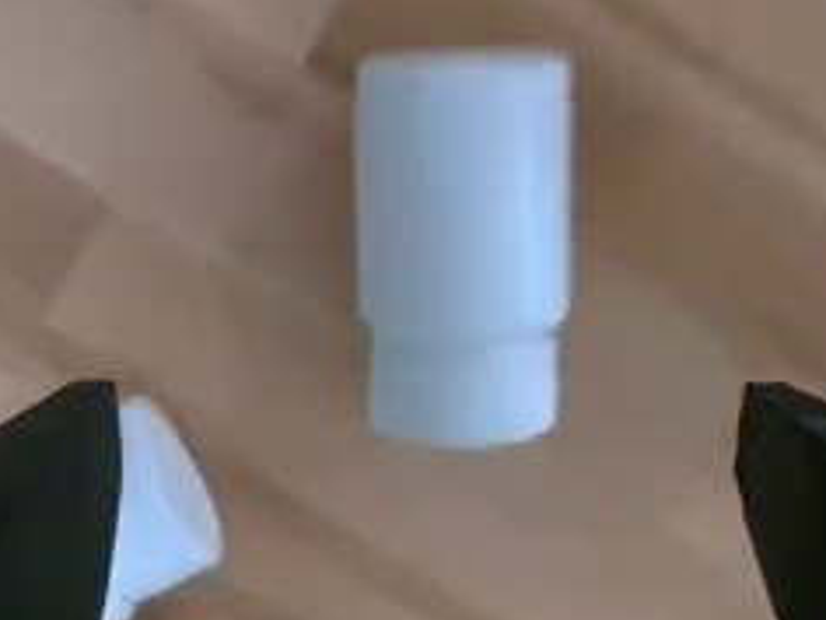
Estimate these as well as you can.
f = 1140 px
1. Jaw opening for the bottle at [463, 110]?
Probably around 0.038 m.
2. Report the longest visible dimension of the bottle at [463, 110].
I make the bottle at [463, 110] about 0.071 m.
